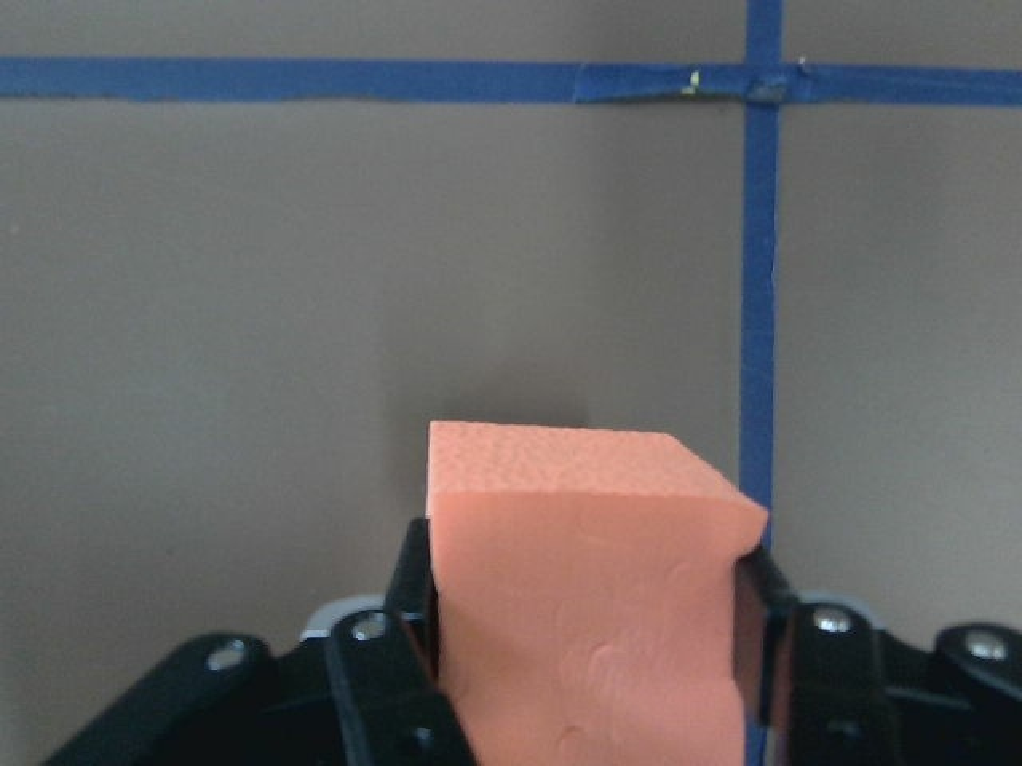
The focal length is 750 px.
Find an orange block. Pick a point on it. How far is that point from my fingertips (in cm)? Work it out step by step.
Where the fingertips would meet: at (578, 561), depth: about 15.9 cm
Orange block: at (586, 546), depth: about 12.7 cm
Forward = object depth - fingertip depth = 12.7 - 15.9 = -3.2 cm
Right of the fingertips: about -0.1 cm
Down from the fingertips: about -1.0 cm
Total distance = sqrt(forward^2 + right^2 + down^2) = sqrt((-3.2)^2 + (-0.1)^2 + (-1.0)^2) = 3.4 cm
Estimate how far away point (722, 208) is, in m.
0.197
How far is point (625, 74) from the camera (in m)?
0.189
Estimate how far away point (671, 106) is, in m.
0.192
